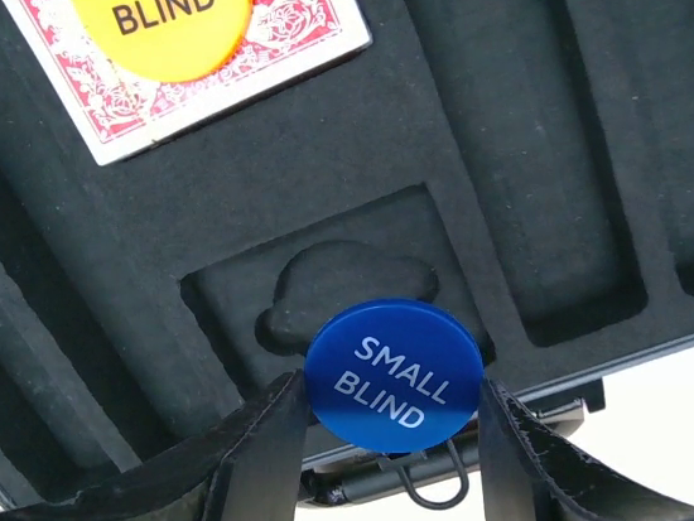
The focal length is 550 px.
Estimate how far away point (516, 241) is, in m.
0.195
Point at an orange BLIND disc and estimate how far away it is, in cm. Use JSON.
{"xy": [163, 23], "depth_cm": 14.7}
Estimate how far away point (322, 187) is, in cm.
16.9
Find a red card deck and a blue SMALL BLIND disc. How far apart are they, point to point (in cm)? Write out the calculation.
Red card deck: at (258, 48), depth ≈ 15.0 cm
Blue SMALL BLIND disc: at (393, 376), depth ≈ 14.4 cm
Offset across the image ≈ 9.8 cm
Depth offset = 15.0 - 14.4 = 0.6 cm
Straight-line distance = sqrt(offset across the image^2 + depth offset^2) = sqrt(9.8^2 + 0.6^2) = 9.8 cm
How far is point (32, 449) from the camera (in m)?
0.229
